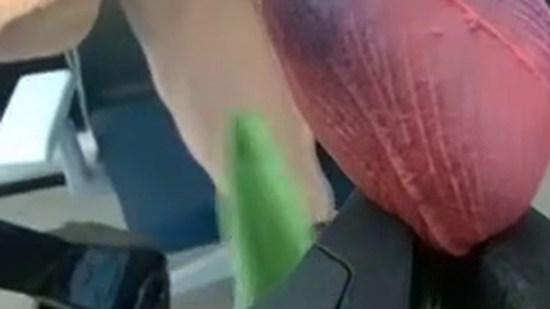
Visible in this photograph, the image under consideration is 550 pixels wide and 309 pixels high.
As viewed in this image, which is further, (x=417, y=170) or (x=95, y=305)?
(x=95, y=305)

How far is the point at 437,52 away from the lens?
0.264 ft

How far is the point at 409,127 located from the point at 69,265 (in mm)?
418

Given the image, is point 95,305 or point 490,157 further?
point 95,305

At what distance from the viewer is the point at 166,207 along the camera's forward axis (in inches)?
50.20

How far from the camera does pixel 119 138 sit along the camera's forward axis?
139.2 centimetres

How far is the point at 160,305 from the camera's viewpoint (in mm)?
526

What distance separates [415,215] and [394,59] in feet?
0.061

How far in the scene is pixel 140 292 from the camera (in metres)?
0.504

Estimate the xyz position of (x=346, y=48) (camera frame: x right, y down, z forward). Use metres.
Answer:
(0.009, -0.013, 0.084)

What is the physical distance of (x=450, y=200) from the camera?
83 mm

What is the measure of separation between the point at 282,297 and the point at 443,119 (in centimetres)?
3.0

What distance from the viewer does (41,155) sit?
1188 mm

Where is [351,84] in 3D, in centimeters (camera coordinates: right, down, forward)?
(0.9, -0.9, 8.5)

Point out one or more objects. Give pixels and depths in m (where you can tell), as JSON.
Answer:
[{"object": "dark red tulip", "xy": [417, 63], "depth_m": 0.081}, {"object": "green leaf", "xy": [258, 211]}]

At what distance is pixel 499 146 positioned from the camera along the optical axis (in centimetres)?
8.1

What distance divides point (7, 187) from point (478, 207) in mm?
2151
